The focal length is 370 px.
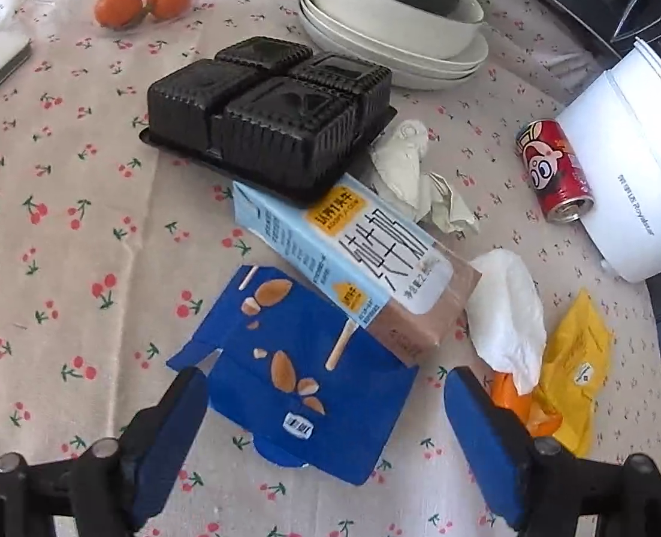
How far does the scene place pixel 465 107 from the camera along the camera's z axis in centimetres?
30.4

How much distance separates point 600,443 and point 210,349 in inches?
12.02

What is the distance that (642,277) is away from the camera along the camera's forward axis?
0.298m

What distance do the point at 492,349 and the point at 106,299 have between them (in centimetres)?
19.8

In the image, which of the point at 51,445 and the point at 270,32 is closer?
the point at 51,445

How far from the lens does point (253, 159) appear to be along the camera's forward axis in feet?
0.518

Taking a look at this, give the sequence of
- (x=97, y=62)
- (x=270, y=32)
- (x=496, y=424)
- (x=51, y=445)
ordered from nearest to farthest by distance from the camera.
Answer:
(x=496, y=424)
(x=51, y=445)
(x=97, y=62)
(x=270, y=32)

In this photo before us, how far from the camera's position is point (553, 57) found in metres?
0.359

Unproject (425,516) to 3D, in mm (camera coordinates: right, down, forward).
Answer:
(53, 135, 163)

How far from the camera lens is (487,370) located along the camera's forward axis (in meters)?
0.199

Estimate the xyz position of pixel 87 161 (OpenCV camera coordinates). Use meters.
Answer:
(-0.139, -0.062, 0.172)

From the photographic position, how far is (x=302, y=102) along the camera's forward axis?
0.158 meters

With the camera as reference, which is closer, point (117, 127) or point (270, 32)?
point (117, 127)

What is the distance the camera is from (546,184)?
10.68 inches

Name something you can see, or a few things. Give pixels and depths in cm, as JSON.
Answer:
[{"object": "blue ice-cream box", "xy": [294, 373], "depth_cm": 15.5}]

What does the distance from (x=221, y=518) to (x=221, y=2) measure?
373mm

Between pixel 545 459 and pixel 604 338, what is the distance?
24.0 cm

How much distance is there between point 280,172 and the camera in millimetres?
157
